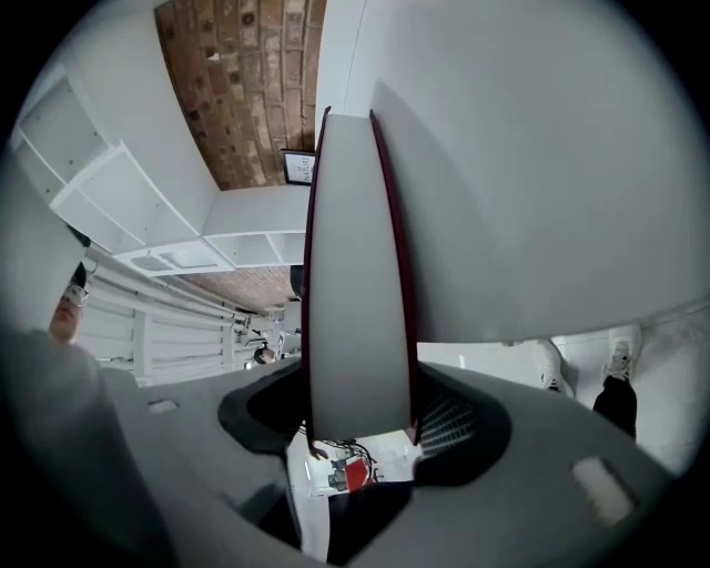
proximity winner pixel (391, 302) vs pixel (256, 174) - Pixel (391, 302).
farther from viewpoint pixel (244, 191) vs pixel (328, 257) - Pixel (244, 191).
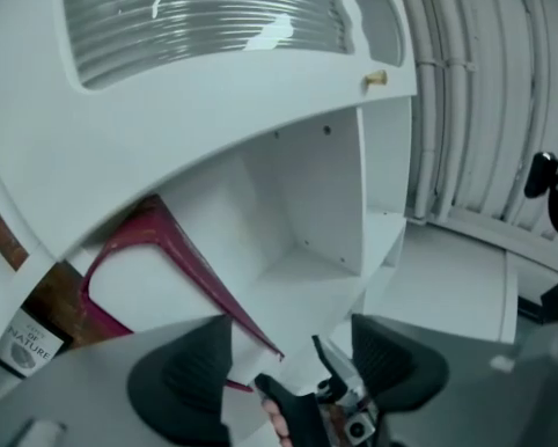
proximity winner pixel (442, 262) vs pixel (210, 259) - Pixel (210, 259).
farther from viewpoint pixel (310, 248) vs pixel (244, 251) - Pixel (310, 248).
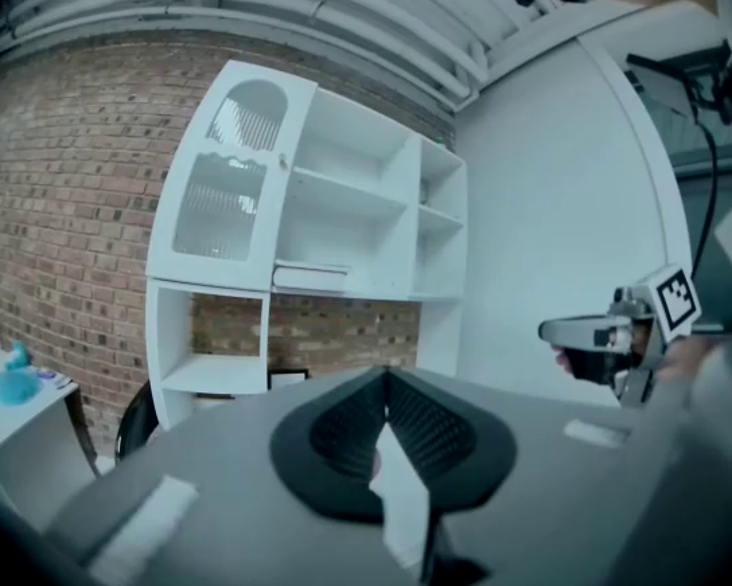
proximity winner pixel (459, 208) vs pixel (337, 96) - Pixel (337, 96).
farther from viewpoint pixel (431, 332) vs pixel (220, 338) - Pixel (431, 332).
